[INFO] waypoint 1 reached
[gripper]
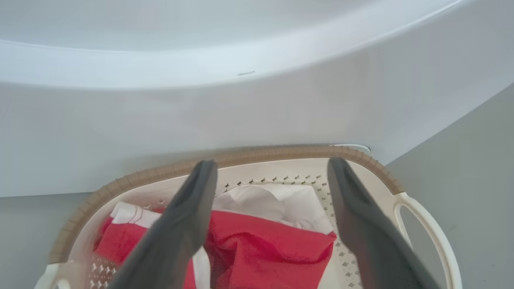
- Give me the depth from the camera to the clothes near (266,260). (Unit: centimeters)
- 27.1 cm
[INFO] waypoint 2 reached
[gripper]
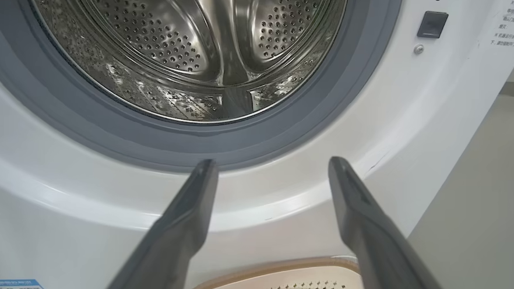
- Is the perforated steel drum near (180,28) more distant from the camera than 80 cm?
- No
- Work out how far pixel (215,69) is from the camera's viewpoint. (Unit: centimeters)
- 64.5 cm
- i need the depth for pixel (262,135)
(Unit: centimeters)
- 31.5 cm
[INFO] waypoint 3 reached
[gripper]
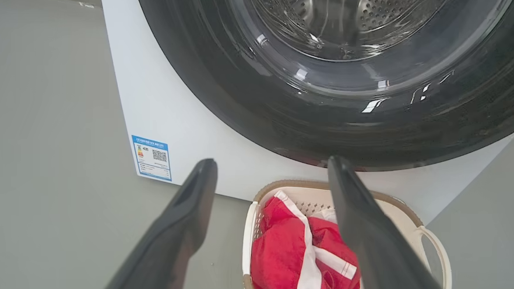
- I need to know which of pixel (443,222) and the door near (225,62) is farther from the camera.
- Pixel (443,222)
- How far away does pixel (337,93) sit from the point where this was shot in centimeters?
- 39.8 cm
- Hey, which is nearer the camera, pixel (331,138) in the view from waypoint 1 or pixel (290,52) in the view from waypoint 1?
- Pixel (290,52) in the view from waypoint 1
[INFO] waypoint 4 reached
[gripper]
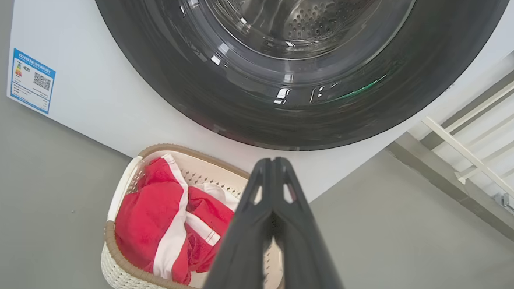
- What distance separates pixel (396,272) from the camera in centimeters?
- 91.7 cm
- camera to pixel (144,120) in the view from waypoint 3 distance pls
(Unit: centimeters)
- 51.8 cm
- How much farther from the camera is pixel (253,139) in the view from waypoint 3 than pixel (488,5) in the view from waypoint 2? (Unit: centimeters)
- 23.3 cm
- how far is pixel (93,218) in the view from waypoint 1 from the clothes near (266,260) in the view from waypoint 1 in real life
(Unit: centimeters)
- 15.5 cm
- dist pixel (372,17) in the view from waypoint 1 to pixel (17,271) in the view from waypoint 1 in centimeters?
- 43.0 cm
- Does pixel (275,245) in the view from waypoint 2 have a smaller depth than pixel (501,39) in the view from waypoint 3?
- No
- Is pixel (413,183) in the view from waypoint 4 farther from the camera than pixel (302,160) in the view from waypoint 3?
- Yes
